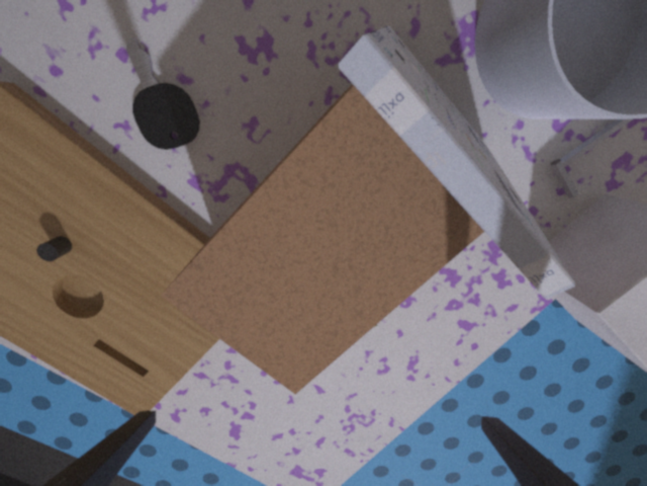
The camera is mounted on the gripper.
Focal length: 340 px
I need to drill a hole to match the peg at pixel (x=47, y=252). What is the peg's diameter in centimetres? 1
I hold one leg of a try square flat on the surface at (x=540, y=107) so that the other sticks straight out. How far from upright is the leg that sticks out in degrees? 89
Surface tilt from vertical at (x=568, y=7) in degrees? 90
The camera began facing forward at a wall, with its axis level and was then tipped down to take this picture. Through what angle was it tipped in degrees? 70
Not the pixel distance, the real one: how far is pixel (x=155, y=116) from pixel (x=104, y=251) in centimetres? 7
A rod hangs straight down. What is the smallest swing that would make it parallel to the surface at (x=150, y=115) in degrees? 90
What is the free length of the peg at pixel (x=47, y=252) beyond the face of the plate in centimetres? 1
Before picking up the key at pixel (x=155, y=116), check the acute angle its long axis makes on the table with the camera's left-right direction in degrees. 73
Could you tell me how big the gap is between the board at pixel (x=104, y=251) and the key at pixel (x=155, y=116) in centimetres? 2
